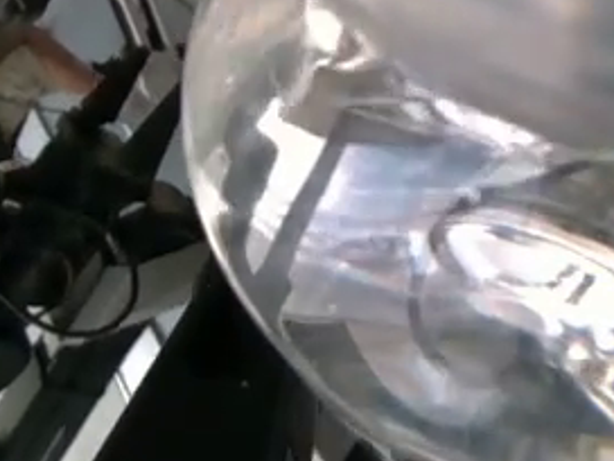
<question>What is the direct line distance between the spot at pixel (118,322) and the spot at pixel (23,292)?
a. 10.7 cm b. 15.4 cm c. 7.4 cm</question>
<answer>c</answer>
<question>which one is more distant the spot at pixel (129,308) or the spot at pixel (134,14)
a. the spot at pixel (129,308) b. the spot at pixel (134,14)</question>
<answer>b</answer>
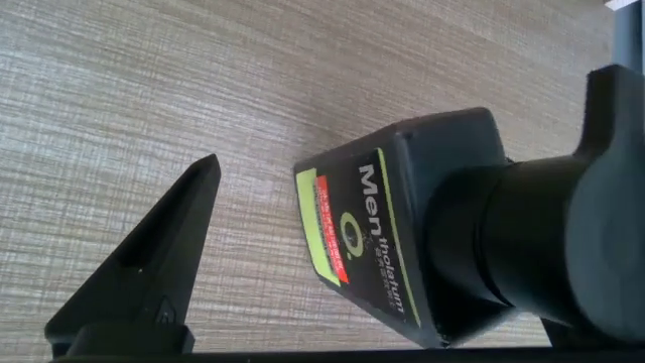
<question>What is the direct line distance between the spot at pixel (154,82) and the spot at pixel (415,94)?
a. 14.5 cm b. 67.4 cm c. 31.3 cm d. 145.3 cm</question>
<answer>a</answer>
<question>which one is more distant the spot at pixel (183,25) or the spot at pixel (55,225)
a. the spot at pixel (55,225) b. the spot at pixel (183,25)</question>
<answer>b</answer>
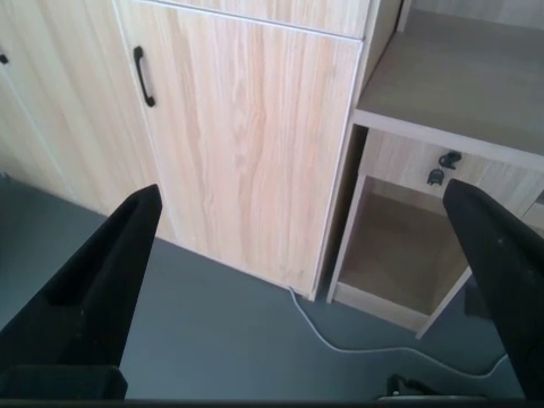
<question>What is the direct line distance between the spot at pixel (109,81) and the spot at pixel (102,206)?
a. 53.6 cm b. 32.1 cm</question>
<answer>a</answer>
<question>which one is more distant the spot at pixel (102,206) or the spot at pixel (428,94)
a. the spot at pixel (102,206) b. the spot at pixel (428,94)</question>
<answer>a</answer>
